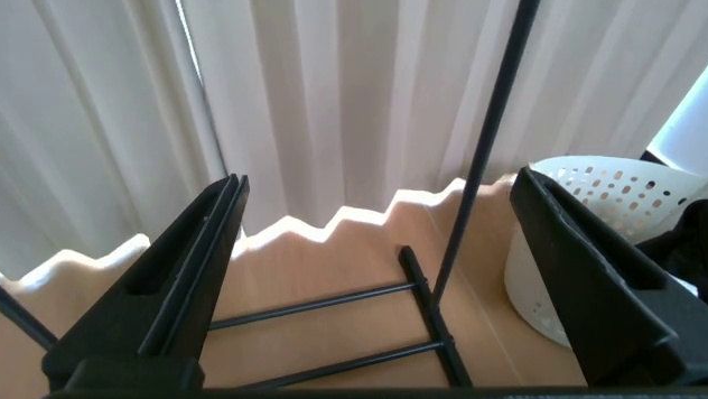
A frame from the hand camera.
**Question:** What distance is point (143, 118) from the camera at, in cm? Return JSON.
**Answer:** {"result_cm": 80.8}

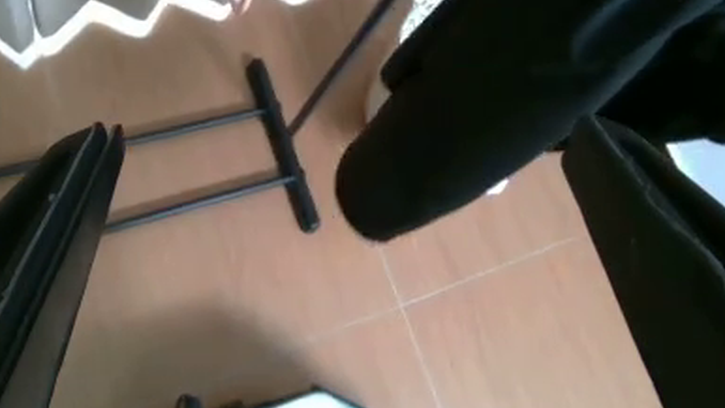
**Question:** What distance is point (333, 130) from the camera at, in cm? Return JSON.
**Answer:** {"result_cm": 144.4}

